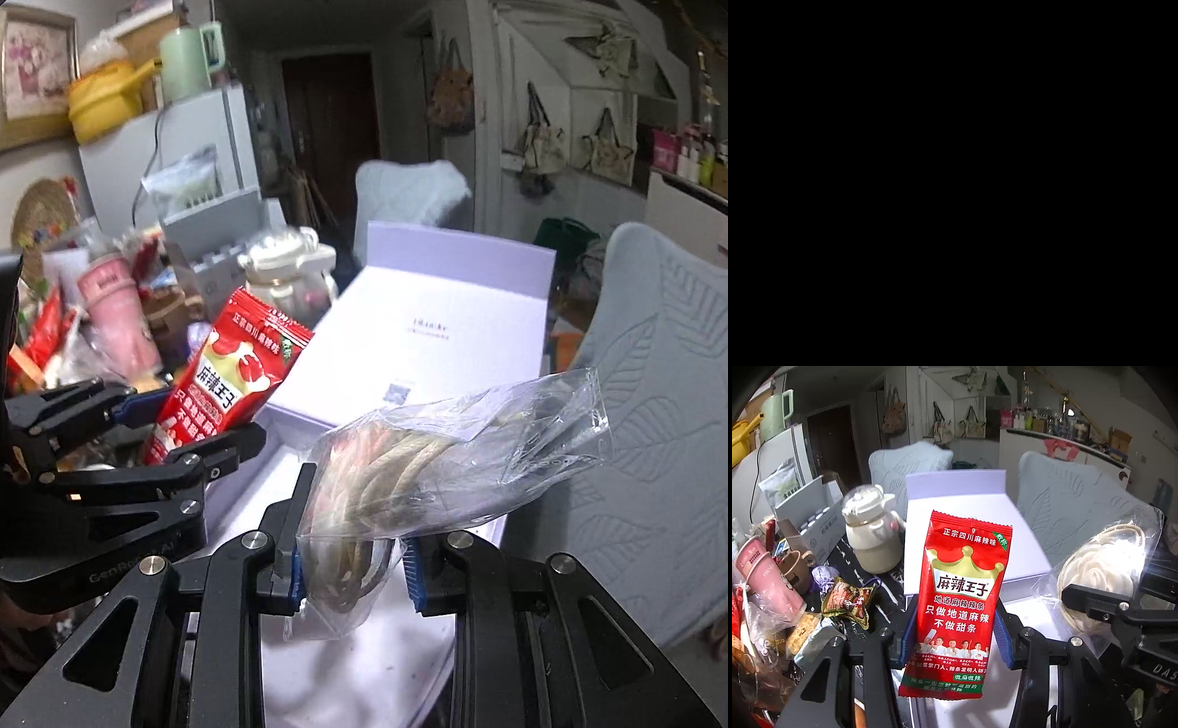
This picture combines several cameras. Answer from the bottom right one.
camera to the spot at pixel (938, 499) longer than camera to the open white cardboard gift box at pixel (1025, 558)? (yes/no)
Yes
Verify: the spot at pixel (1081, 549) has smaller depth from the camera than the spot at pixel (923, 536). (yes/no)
Yes
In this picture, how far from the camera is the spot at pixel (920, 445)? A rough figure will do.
Roughly 0.46 m
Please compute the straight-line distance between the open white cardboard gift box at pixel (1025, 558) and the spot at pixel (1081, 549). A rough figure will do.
Roughly 0.15 m
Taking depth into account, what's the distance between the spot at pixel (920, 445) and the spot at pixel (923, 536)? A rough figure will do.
Roughly 0.37 m
